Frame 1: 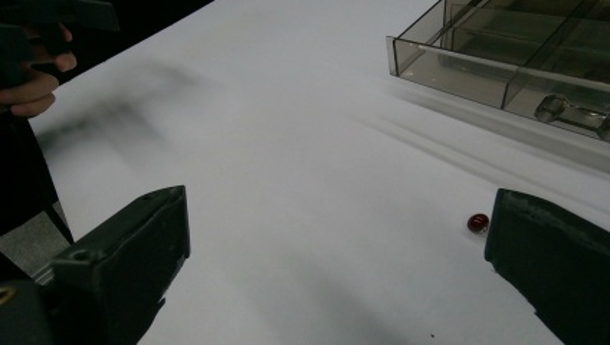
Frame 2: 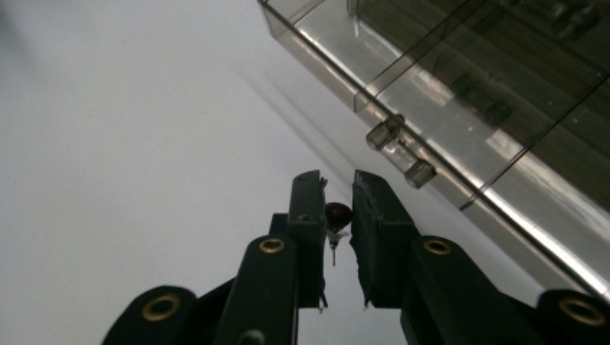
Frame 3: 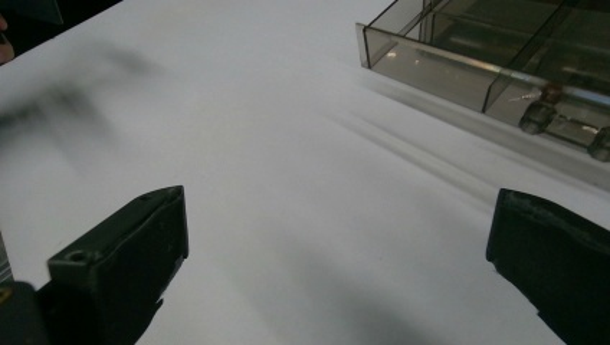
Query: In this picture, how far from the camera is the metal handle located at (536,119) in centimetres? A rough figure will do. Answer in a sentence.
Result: It's about 13 cm away.
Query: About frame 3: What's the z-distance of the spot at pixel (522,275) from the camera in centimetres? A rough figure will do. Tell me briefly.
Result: Depth: 8 cm.
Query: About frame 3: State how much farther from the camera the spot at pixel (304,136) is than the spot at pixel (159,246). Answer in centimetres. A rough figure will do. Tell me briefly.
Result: Around 15 cm deeper.
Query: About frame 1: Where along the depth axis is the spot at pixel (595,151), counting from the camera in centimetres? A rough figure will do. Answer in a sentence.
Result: The depth is 18 cm.
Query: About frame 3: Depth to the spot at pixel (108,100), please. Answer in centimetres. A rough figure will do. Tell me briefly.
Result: Close to 32 cm.
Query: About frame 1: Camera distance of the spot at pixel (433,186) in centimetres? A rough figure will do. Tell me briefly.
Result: Somewhere near 19 cm.
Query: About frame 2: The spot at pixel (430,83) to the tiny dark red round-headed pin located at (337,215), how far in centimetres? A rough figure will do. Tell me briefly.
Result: Somewhere around 15 cm.
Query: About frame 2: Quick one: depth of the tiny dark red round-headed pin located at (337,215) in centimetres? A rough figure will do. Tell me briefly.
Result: 9 cm, roughly.
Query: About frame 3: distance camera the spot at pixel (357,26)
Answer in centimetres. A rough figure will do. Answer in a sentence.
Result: The depth is 18 cm.
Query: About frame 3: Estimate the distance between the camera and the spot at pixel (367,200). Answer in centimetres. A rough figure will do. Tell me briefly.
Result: 18 cm.
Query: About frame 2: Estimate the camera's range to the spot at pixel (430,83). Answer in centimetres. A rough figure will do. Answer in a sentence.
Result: The spot at pixel (430,83) sits about 20 cm away.
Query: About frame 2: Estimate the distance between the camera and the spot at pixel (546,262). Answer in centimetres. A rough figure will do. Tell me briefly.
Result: Approximately 16 cm.
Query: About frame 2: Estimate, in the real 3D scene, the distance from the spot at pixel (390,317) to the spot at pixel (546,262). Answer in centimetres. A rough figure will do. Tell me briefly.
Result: approx 8 cm
